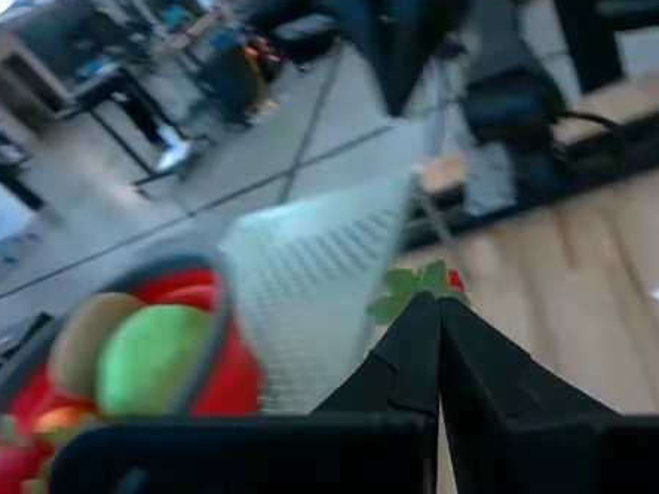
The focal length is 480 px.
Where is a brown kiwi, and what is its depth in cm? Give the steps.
Position in the image: (98, 316)
Opposite edges: (62, 392), (115, 293)
Size in pixels = sqrt((115 - 62)^2 + (392 - 293)^2) = 112 px
Physical size ≈ 6.8 cm
Depth = focal length * physical size / size in pixels = 480 * 6.8 / 112 = 29.1 cm
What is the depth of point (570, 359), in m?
0.370
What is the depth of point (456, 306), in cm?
10.0
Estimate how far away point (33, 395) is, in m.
0.313
